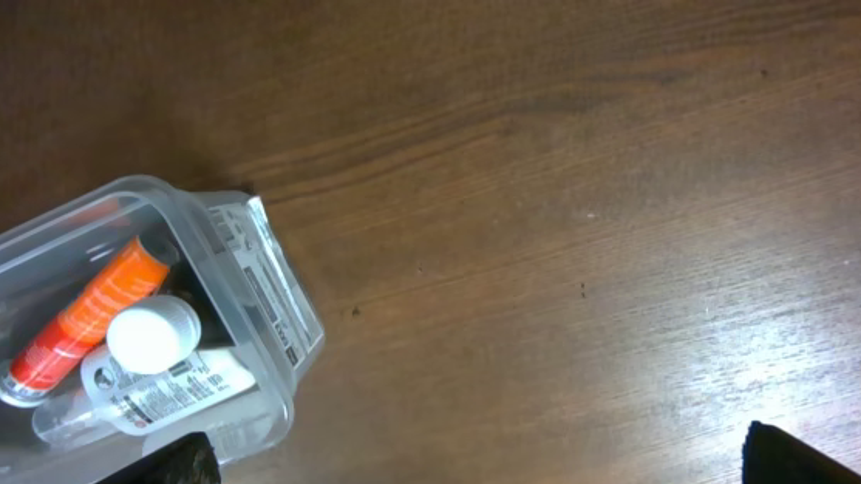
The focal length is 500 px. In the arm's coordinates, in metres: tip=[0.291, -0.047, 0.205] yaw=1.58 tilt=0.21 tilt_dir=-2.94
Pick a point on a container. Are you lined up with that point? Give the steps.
Container: pixel (11, 265)
Spot straight below the gripper: (475, 256)
Gap right in the picture ≈ -0.225 m
Gap up in the picture ≈ 0.006 m
Picture right, in the arm's axes = (cos(yaw), sin(yaw)) = (cos(1.58), sin(1.58)) = (-0.009, 1.000)
Picture up, in the arm's axes = (-sin(yaw), cos(yaw)) = (-1.000, -0.009)
Move = gap right × picture right + gap up × picture up = -0.225 × (-0.009, 1.000) + 0.006 × (-1.000, -0.009) = (-0.004, -0.225) m
Goal = tip + move = (0.291, -0.047) + (-0.004, -0.225) = (0.287, -0.272) m
Distance to move = √((-0.004)² + (-0.225)²) = 0.225 m
Lined up (within 0.02 m)? 0.225 ≥ 0.02, so no
